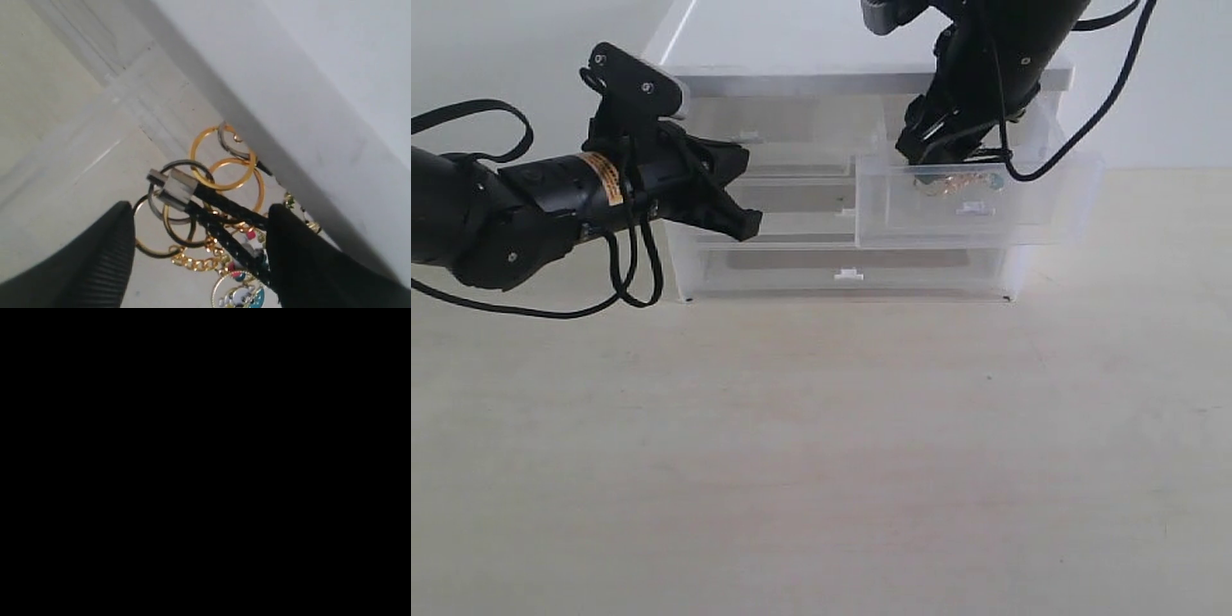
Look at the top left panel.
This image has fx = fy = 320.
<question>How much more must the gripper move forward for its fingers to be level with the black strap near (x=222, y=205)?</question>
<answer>0.5 in</answer>
